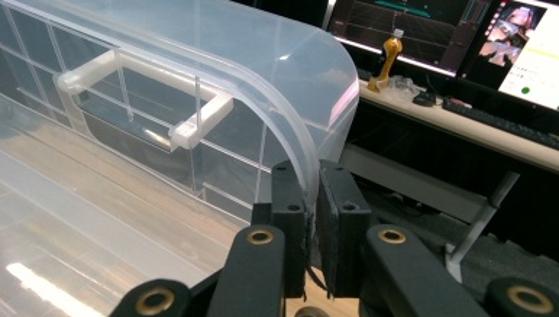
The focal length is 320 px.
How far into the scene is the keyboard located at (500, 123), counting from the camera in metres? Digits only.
1.16
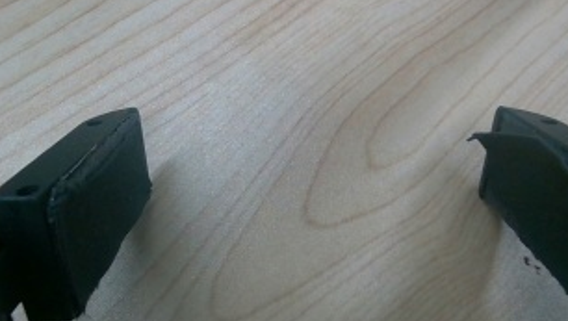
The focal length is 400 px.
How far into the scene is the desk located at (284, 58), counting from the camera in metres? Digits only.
0.12
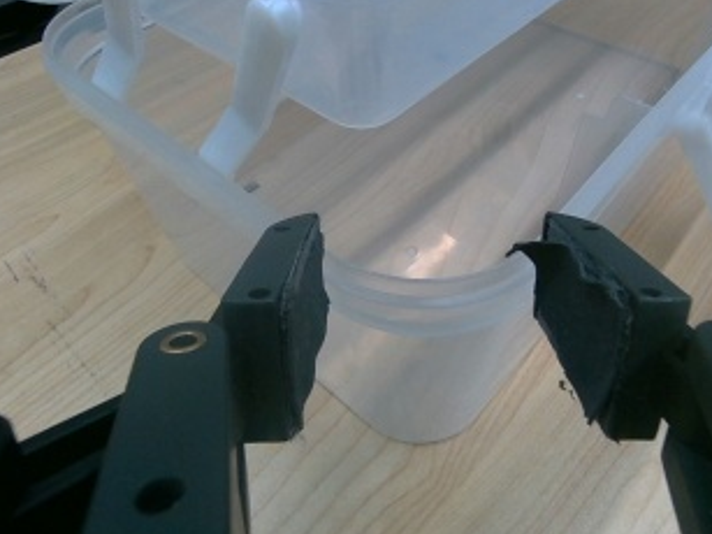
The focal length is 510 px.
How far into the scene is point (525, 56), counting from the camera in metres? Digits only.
0.33
